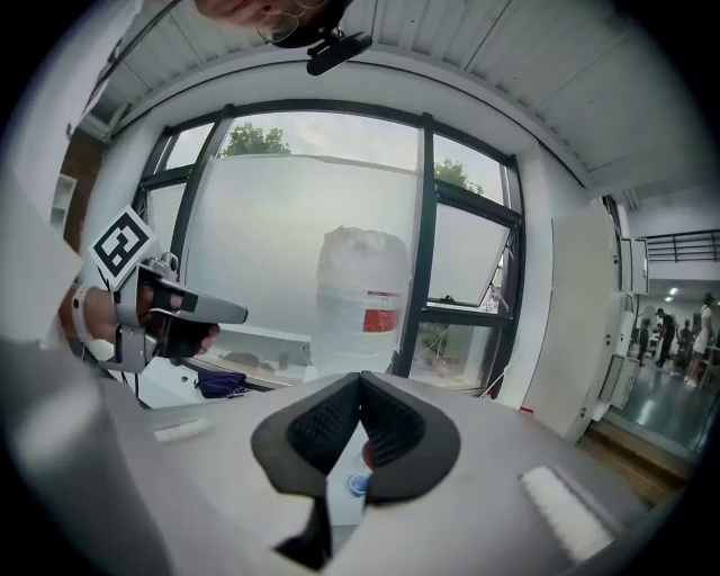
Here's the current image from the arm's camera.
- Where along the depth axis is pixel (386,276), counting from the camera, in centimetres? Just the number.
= 39.6
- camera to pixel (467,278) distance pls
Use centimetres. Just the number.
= 124.5
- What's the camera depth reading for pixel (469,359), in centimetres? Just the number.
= 132.7
